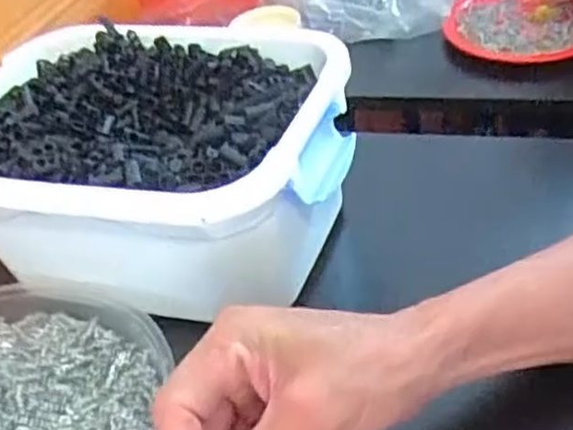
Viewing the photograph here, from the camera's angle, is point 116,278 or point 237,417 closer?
point 237,417

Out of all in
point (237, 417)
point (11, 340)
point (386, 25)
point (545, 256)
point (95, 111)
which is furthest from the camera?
point (386, 25)

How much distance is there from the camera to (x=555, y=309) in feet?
1.068

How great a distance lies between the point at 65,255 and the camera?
45.6 centimetres

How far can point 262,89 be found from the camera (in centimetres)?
46.3

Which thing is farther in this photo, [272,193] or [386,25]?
[386,25]

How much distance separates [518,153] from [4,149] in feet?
1.192

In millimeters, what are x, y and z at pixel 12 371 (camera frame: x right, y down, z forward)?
(-151, 89, 411)

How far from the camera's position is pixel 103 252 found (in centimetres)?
43.6

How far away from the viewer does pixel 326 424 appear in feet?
0.899

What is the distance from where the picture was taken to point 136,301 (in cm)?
47.0

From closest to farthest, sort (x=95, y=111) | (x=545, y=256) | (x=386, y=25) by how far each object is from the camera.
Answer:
(x=545, y=256)
(x=95, y=111)
(x=386, y=25)

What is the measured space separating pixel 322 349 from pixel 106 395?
18.0 centimetres

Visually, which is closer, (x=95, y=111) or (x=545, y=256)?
(x=545, y=256)

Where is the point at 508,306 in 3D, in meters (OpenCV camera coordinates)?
(0.107, 0.044, 0.320)

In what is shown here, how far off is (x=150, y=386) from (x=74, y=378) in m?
0.042

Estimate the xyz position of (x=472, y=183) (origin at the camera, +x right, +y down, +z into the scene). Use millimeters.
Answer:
(145, -25, 529)

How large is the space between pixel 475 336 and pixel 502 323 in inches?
0.69

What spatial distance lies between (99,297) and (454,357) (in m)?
0.261

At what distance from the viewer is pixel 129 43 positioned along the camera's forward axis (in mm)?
531

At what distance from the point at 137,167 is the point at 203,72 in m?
0.137

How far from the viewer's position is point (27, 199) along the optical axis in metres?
0.409

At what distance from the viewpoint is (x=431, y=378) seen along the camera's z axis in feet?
0.977
